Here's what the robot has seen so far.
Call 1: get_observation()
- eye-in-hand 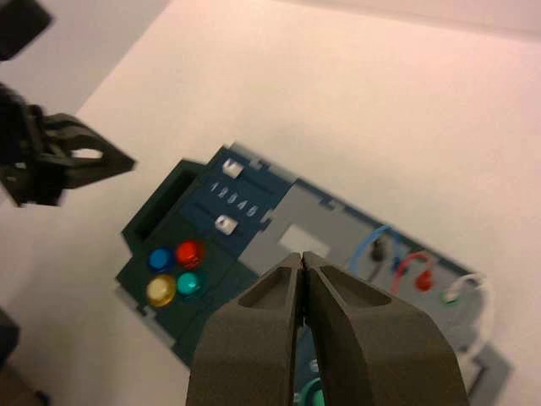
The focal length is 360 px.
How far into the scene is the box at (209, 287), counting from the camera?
Approximately 362 millimeters.
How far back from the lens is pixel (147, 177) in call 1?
Approximately 565 millimeters.
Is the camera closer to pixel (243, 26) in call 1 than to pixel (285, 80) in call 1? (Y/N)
N
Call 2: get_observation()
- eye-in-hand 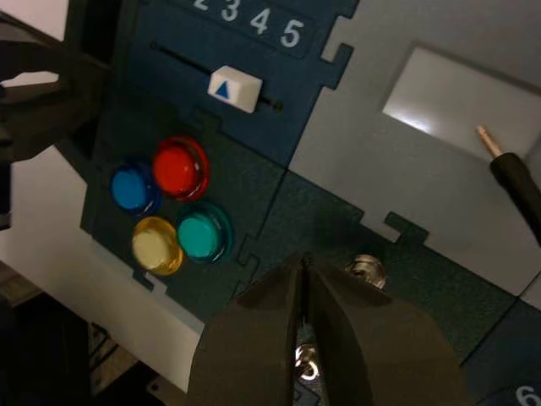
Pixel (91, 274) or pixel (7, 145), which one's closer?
That's pixel (7, 145).
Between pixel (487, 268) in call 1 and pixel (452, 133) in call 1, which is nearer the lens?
Pixel (487, 268) in call 1, by the look of it.
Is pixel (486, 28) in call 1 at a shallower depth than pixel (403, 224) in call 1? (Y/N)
N
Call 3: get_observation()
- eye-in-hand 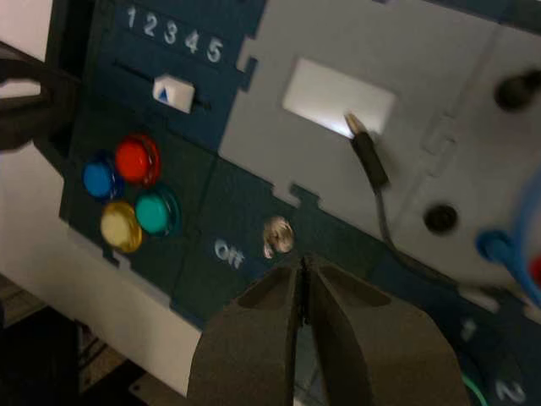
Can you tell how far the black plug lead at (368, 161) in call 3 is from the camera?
Its depth is about 141 millimeters.
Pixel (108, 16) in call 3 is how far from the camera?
It's 211 millimeters away.
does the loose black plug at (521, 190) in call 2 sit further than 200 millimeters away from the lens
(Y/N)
N
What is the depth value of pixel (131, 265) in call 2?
Approximately 211 millimeters.
